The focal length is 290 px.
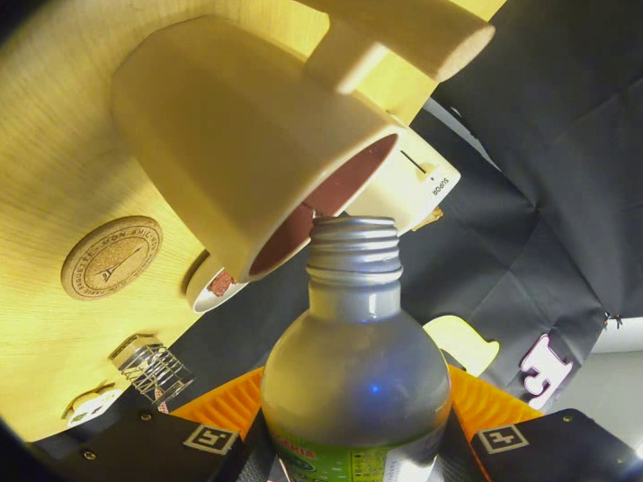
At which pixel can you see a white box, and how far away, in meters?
(415, 182), 0.372 meters

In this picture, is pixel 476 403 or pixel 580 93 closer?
pixel 476 403

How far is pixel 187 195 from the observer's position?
7.2 centimetres

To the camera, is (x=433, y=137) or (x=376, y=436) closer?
(x=376, y=436)

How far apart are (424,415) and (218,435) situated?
6.4cm

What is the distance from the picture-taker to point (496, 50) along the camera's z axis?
51.6 cm

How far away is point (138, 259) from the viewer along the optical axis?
21.6 cm

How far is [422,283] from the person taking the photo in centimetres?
73.5

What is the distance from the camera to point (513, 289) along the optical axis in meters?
0.769

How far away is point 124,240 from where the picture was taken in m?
0.182

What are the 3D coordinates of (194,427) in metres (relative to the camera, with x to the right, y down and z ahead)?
(-0.043, 0.066, 0.068)

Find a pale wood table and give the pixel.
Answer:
(19, 155)

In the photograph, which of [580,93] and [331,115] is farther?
[580,93]

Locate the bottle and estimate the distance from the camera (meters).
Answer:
[356,380], 0.073 meters

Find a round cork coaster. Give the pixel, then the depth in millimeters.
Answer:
(112, 257), 181 millimeters

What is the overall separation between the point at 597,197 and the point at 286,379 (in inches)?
39.83

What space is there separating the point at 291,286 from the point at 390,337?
619 mm

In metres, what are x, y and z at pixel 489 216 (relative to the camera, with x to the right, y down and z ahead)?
(0.510, -0.090, 0.794)

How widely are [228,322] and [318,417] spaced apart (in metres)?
0.649

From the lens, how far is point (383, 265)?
8.4 centimetres

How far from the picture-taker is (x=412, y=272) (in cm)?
73.6

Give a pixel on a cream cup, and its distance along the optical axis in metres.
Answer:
[208,127], 0.064 metres
